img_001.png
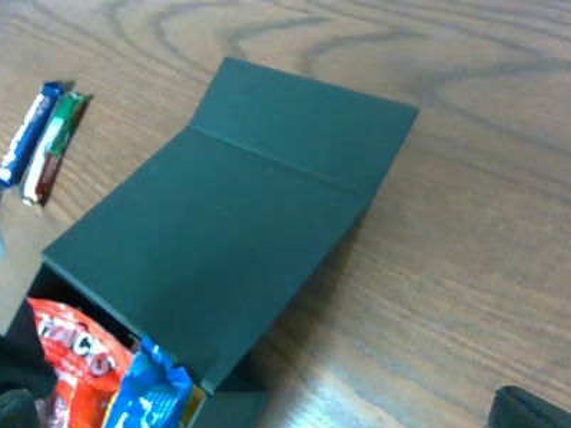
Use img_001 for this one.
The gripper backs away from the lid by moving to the right.
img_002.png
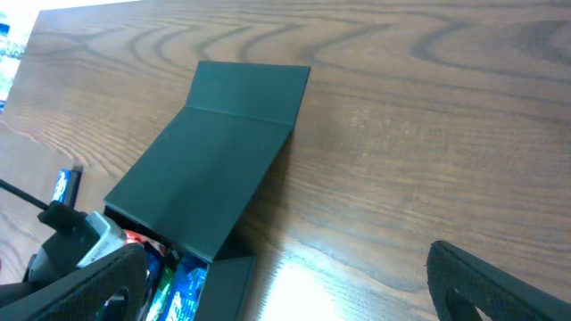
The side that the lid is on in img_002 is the left.
